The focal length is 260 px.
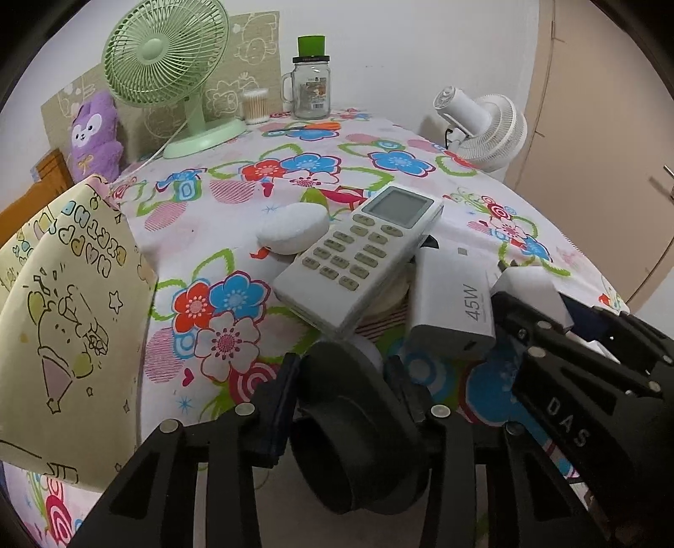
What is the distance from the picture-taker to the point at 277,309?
0.150 metres

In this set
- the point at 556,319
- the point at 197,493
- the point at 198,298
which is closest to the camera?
the point at 197,493

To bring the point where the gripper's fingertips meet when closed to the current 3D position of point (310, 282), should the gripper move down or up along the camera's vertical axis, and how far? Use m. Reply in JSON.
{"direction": "up", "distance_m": 0.041}

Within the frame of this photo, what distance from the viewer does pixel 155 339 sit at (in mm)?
133

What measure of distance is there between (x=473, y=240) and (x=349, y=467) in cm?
18.8

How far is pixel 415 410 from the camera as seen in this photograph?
0.077 m

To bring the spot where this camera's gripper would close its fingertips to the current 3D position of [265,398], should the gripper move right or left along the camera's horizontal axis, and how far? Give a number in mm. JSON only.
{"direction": "left", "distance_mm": 26}

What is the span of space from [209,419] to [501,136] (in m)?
0.786

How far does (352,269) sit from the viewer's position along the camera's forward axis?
126 mm

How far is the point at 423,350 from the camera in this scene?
0.131 meters

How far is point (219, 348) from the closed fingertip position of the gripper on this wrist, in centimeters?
6.7

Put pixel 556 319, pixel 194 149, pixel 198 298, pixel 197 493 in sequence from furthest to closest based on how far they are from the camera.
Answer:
1. pixel 194 149
2. pixel 198 298
3. pixel 556 319
4. pixel 197 493

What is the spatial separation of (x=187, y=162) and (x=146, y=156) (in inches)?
8.54

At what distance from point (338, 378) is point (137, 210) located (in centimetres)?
31.3

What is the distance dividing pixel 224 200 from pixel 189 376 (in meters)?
0.177

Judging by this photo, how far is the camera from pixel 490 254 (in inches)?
7.22

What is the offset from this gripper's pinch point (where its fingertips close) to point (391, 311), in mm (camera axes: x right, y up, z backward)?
(29, 25, -13)

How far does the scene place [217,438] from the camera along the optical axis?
61 mm

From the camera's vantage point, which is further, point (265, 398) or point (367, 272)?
point (367, 272)

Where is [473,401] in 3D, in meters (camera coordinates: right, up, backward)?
(0.070, -0.056, -0.114)

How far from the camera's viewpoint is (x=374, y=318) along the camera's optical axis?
0.462ft

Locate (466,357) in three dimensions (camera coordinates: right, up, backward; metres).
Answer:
(0.070, -0.034, -0.128)

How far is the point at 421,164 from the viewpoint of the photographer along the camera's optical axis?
0.288 meters

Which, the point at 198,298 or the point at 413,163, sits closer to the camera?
the point at 198,298

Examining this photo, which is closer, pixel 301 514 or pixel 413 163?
pixel 301 514

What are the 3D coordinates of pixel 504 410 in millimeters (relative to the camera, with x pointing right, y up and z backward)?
(89, -63, -109)

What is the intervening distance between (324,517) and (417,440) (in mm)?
65
